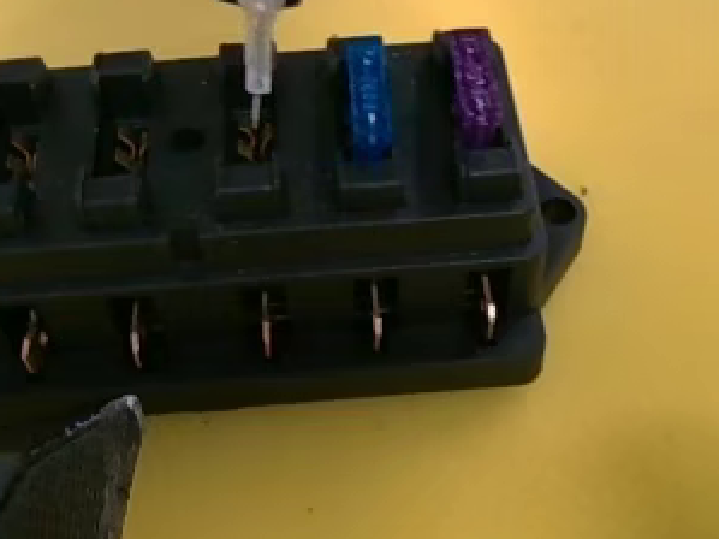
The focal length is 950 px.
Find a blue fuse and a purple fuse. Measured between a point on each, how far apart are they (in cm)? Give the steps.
Blue fuse: at (369, 107), depth ≈ 11.6 cm
Purple fuse: at (477, 87), depth ≈ 11.8 cm
Offset in the image plane ≈ 1.4 cm
Depth offset = 11.8 - 11.6 = 0.2 cm
Distance = √(offset in the image plane² + depth offset²) = √(1.4² + 0.2²) = 1.4 cm
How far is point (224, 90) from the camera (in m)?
0.118
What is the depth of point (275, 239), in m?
0.112
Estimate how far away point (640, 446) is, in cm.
12.2
